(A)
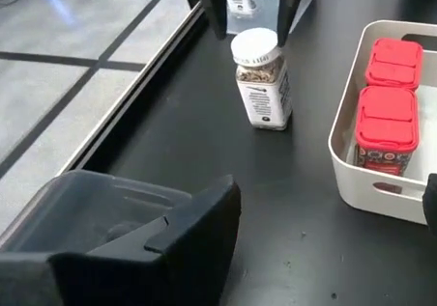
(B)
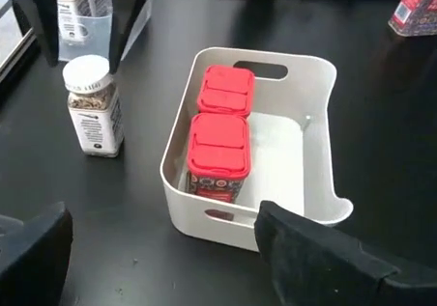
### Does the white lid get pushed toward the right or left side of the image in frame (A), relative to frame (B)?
right

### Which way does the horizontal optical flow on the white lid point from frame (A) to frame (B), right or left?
left

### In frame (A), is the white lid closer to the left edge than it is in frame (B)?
no

